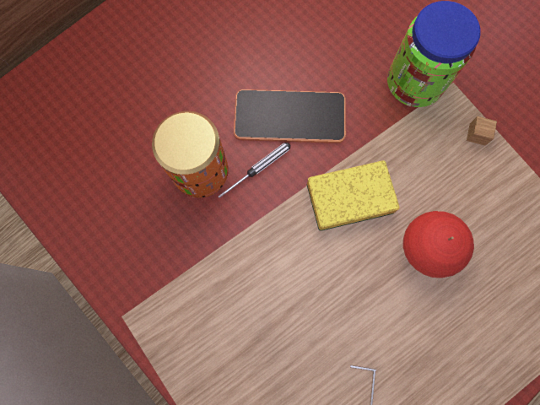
(1) From this vantage point, how far off is the can at pixel [191, 153]? Measure in cm.
Solution: 49.3
(2) Give the depth of the jar at pixel [433, 53] relative to the camera. Measure in cm.
Solution: 50.5
(3) Guess how far the screwdriver at pixel [262, 164] is from the lens. Measure in cm.
Solution: 59.4
(4) How far are the jar at pixel [433, 53] and the can at pixel [191, 153] from each other? Measure in cm.
Solution: 28.9
(5) i need the depth for the block at pixel [482, 131]
Measure in cm.
Solution: 58.5
(6) Now find how far the screwdriver at pixel [262, 164] is from the block at pixel [482, 131]. Measure in cm.
Solution: 28.4
(7) What's the depth of pixel [335, 117] in this frame? Measure in cm.
Solution: 61.2
